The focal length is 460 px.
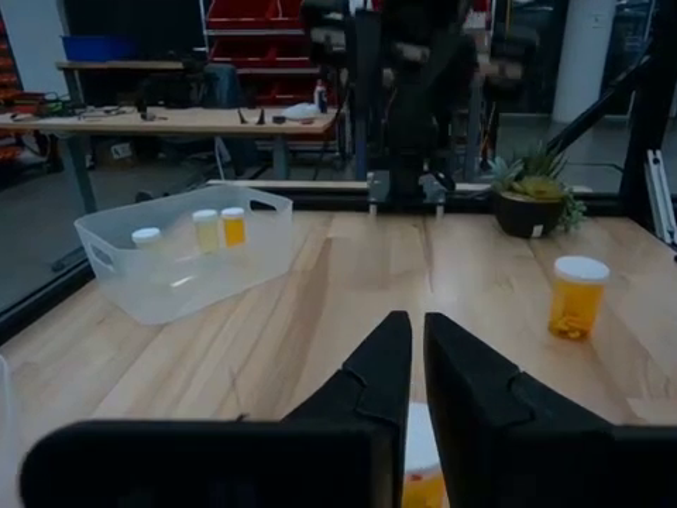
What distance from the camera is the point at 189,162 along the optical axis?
4.945 m

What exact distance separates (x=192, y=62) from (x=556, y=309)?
12.045 ft

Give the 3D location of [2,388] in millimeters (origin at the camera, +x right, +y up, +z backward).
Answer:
(-253, -102, -366)

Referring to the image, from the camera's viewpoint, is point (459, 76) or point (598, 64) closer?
point (459, 76)

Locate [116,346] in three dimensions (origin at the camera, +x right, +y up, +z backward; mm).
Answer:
(-197, -83, -425)

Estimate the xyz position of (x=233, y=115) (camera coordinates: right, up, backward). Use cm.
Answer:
(-59.2, 79.3, -267.6)

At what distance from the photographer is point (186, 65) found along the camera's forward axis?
3486 millimetres

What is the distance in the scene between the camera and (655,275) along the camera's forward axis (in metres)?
0.508

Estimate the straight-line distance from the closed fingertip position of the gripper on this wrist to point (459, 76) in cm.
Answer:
28.1

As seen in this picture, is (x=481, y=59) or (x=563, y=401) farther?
(x=481, y=59)

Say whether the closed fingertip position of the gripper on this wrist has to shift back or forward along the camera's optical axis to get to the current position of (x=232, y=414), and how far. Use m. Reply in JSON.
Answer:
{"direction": "forward", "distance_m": 0.227}

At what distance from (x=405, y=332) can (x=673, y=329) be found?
442 mm

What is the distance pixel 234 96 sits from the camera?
3.444 metres

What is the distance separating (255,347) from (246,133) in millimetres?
1973

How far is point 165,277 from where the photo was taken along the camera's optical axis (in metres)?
0.446

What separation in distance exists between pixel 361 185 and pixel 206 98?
2921 mm

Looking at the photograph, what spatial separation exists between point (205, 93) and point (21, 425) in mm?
3395

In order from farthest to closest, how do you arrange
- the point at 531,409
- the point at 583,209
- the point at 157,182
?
the point at 157,182, the point at 583,209, the point at 531,409

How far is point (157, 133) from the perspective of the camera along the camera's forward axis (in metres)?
2.324

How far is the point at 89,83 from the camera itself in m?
5.122

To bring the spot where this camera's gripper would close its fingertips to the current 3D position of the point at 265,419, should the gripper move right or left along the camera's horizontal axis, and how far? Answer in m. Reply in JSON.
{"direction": "left", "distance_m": 0.071}

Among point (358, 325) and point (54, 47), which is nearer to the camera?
point (358, 325)

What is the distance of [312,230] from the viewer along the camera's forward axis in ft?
2.242

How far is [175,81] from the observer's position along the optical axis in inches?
131.65

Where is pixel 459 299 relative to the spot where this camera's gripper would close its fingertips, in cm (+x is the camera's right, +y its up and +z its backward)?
(10.9, -2.9, -37.0)

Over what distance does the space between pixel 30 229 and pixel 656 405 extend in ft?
13.193

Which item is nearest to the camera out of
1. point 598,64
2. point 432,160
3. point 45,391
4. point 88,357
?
point 45,391
